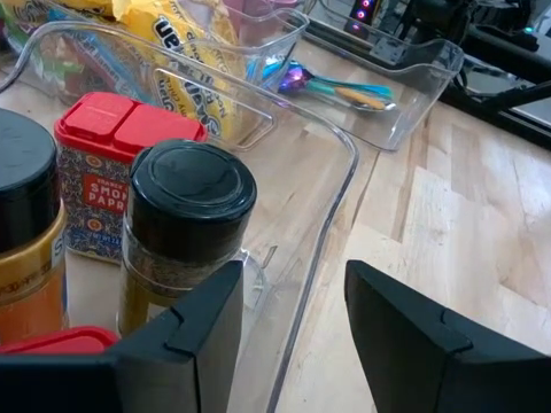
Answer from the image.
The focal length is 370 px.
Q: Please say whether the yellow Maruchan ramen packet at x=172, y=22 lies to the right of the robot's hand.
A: No.
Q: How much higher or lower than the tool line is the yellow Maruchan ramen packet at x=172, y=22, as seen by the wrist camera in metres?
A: Up: 0.092m.
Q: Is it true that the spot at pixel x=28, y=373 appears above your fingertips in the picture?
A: No.
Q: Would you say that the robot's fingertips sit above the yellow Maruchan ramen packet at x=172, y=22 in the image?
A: No.
